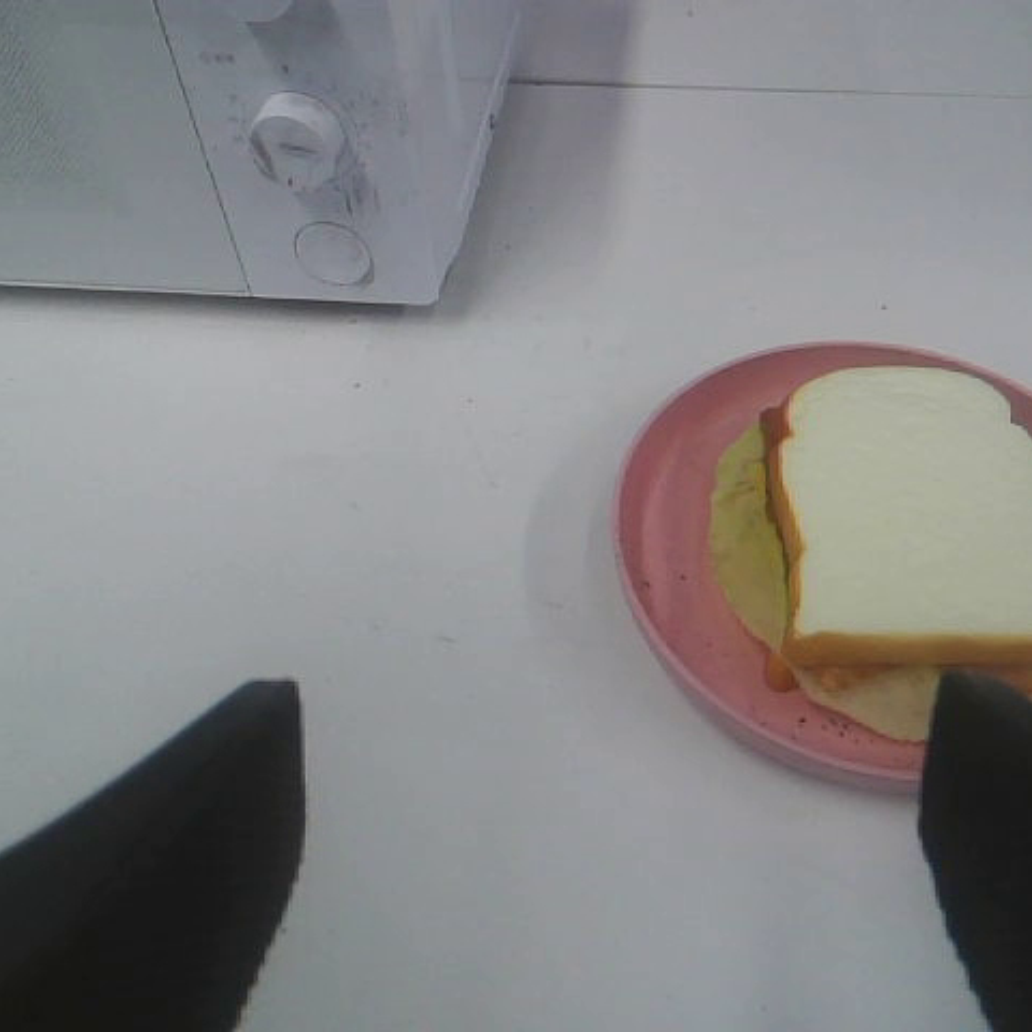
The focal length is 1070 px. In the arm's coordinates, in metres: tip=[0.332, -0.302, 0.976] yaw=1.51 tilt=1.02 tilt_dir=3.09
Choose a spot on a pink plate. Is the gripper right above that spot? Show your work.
Pink plate: at (671, 538)
Going straight down, the gripper lands: below the picture
Error right in the picture ≈ 0.028 m
Error up in the picture ≈ 0.198 m
Picture right, in the arm's axes = (cos(yaw), sin(yaw)) = (cos(1.51), sin(1.51)) = (0.061, 0.998)
Picture up, in the arm's axes = (-sin(yaw), cos(yaw)) = (-0.998, 0.061)
Move = error right × picture right + error up × picture up = 0.028 × (0.061, 0.998) + 0.198 × (-0.998, 0.061) = (-0.196, 0.040) m
Target = tip + move = (0.332, -0.302) + (-0.196, 0.040) = (0.136, -0.262) m
Distance to move = √((-0.196)² + 0.040²) = 0.200 m
Lined up (within 0.02 m)? 0.200 ≥ 0.02, so no
